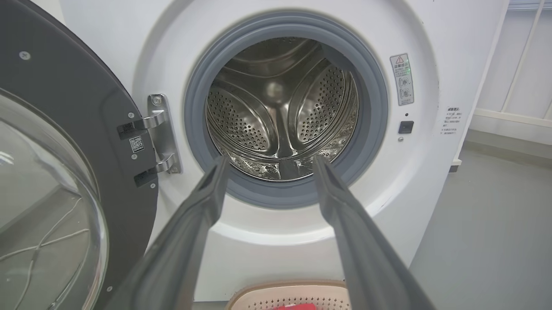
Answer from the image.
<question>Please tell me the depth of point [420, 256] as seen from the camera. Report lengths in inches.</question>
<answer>Close to 26.1 inches.</answer>
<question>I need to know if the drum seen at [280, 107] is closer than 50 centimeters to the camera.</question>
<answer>No</answer>
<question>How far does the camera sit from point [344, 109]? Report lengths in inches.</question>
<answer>29.3 inches.</answer>
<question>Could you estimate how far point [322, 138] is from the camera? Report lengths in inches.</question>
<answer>I'd estimate 30.8 inches.</answer>
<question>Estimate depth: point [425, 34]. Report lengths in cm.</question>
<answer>It's about 29.2 centimeters away.</answer>
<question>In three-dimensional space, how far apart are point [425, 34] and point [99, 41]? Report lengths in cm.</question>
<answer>Approximately 45.1 centimeters.</answer>
